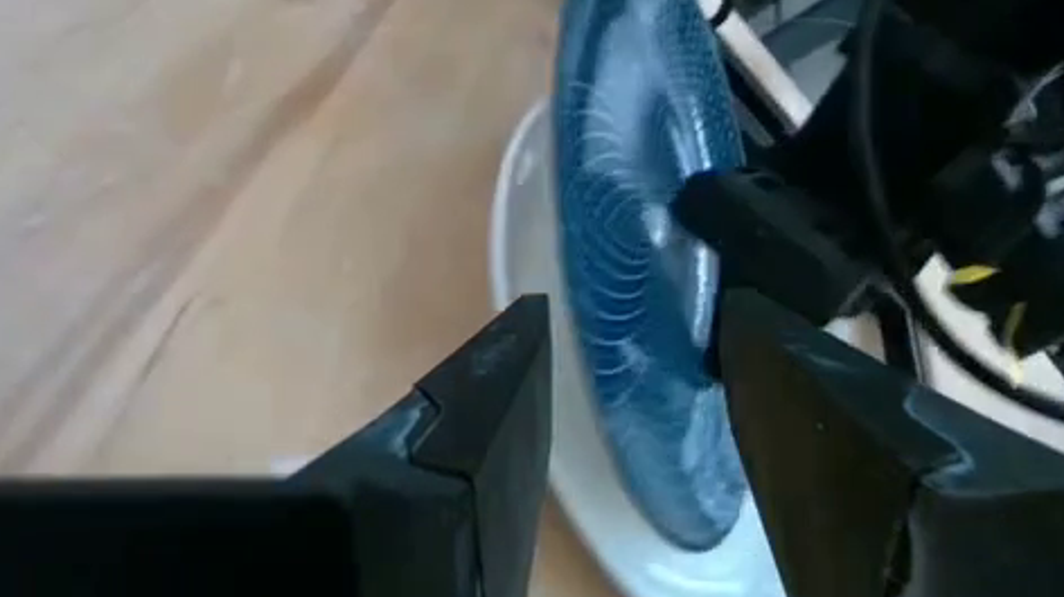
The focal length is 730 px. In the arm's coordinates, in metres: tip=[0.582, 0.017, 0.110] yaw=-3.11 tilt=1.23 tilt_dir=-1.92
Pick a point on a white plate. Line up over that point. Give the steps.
White plate: pixel (677, 582)
Going straight down, the gripper lands at: (254, 507)
Error right in the picture ≈ 0.158 m
Error up in the picture ≈ 0.012 m (measured parallel to the ground, though from here the point appears below the landing spot)
Picture right, in the arm's axes = (cos(yaw), sin(yaw)) = (cos(-3.11), sin(-3.11)) = (-1.000, -0.032)
Picture up, in the arm's axes = (-sin(yaw), cos(yaw)) = (0.032, -1.000)
Move = error right · picture right + error up · picture up = 0.158 · (-1.000, -0.032) + 0.012 · (0.032, -1.000) = (-0.158, -0.017) m
Target = tip + move = (0.582, 0.017) + (-0.158, -0.017) = (0.424, 0.000) m
Length of the move = √((-0.158)² + (-0.017)²) = 0.159 m
Lined up to begin with (within 0.02 m)? 0.159 ≥ 0.02, so no
